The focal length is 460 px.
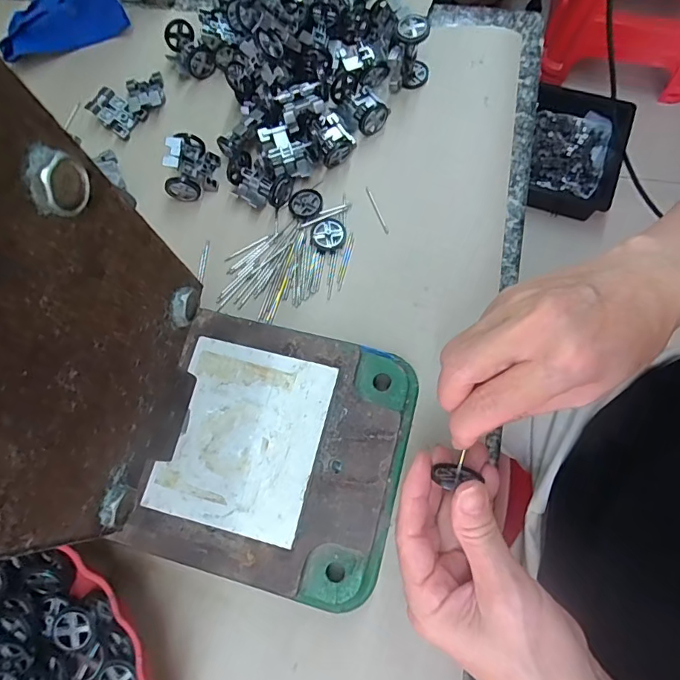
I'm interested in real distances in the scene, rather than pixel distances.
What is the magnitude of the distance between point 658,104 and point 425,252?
122.0 cm

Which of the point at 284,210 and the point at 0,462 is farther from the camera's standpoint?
the point at 284,210

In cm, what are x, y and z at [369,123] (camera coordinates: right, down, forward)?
(2.4, -17.8, 37.7)

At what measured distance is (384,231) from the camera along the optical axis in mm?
364

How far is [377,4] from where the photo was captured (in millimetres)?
412

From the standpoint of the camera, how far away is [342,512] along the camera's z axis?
27.0cm

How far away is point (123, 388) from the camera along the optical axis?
0.11m

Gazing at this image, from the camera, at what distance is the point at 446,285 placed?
34.8cm

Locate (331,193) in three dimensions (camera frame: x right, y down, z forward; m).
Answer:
(-0.007, -0.121, 0.378)

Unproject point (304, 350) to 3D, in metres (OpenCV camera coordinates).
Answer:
(-0.023, 0.007, 0.301)

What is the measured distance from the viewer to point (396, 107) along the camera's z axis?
0.40 m

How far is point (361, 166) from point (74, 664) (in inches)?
15.94

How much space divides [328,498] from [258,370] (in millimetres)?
88

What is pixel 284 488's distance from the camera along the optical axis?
26.5cm

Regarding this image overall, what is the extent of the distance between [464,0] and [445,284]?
0.28m

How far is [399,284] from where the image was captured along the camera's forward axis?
1.154ft

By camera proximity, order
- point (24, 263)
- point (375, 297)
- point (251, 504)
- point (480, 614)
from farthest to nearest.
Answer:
1. point (375, 297)
2. point (251, 504)
3. point (480, 614)
4. point (24, 263)

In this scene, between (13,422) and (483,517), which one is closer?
(13,422)

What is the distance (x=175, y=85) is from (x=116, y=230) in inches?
15.77

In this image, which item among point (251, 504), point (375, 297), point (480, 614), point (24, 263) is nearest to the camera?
point (24, 263)

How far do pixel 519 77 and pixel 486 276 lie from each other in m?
0.19

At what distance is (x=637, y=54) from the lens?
1074 mm
